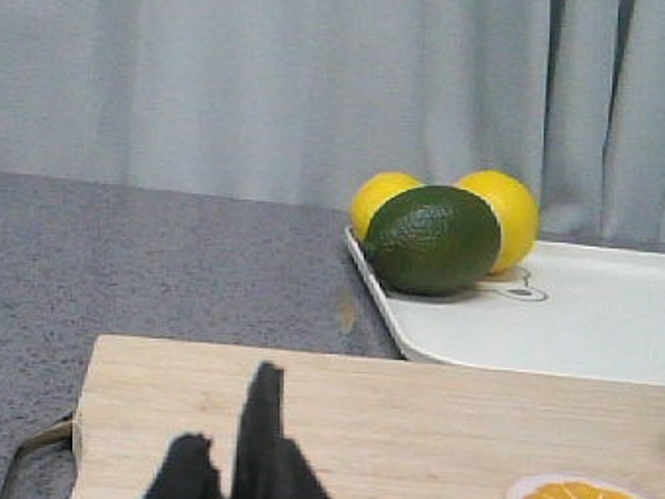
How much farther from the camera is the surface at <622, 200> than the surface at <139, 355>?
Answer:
approximately 438 mm
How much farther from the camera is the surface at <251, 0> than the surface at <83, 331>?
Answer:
approximately 286 mm
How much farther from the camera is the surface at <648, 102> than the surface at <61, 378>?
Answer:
approximately 414 mm
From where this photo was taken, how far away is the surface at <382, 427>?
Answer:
approximately 362 mm
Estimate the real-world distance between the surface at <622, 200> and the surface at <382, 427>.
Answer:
approximately 529 mm
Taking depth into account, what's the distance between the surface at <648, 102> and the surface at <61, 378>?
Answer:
approximately 578 mm
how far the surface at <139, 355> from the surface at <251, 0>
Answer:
approximately 414 mm
